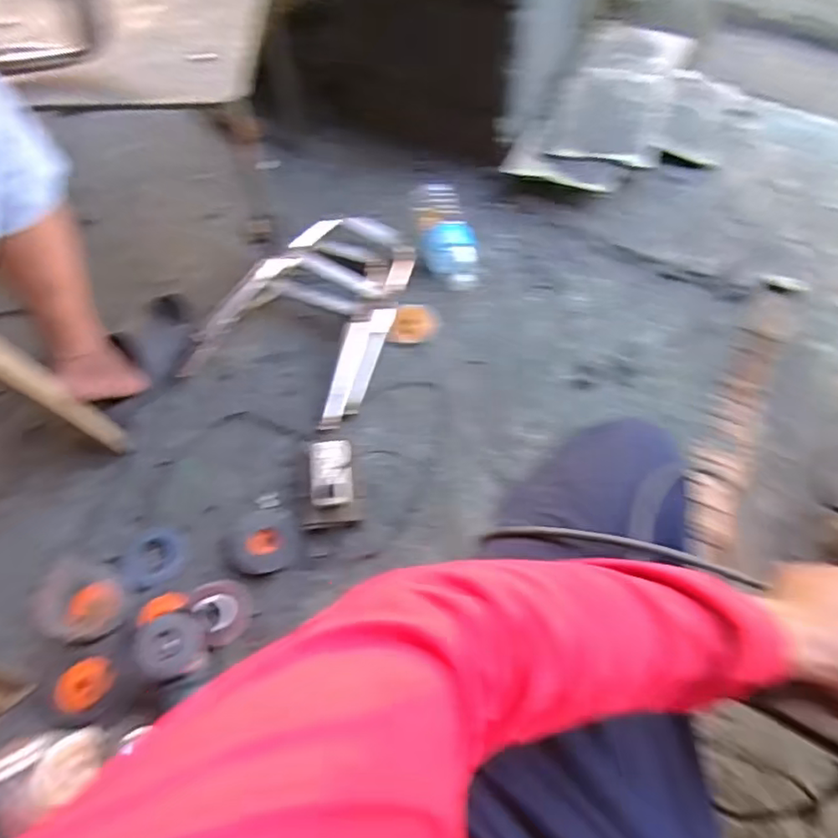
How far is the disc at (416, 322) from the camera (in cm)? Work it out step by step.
Endpoints: (390, 327), (438, 327)
Real size ≈ 8.9 cm
Size in pixels = 438 - 390 = 48 px
Focal length ≈ 600 px
Distance from the camera = focal length · real size / size in pixels = 600 · 8.9 / 48 = 111.2 cm
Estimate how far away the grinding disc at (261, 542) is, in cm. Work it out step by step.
Endpoints: (224, 542), (299, 542)
Real size ≈ 11.8 cm
Size in pixels = 299 - 224 = 75 px
Distance from the camera = focal length · real size / size in pixels = 600 · 11.8 / 75 = 94.4 cm
